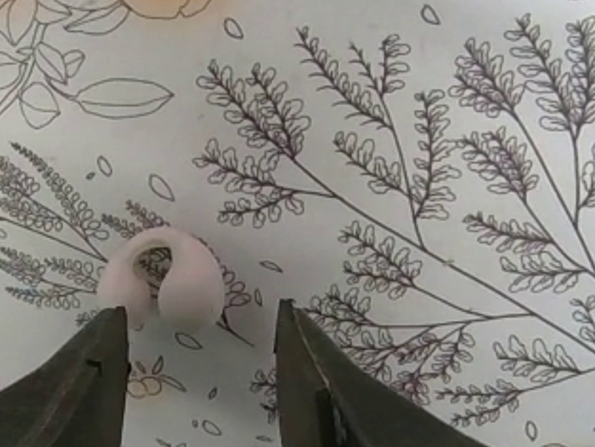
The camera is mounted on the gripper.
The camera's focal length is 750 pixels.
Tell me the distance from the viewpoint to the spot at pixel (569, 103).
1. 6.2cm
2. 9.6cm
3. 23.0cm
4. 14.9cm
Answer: 4
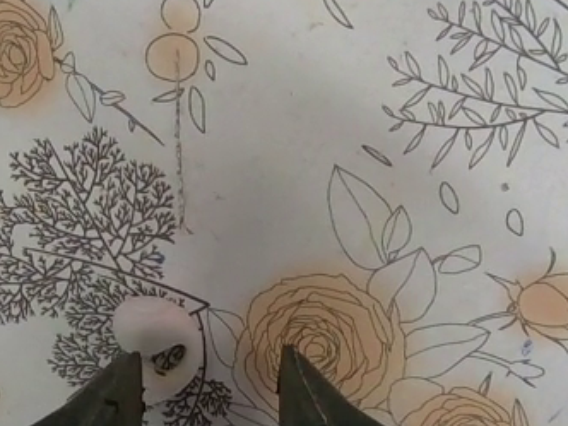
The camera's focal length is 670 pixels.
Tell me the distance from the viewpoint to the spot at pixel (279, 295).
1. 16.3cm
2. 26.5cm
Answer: 1
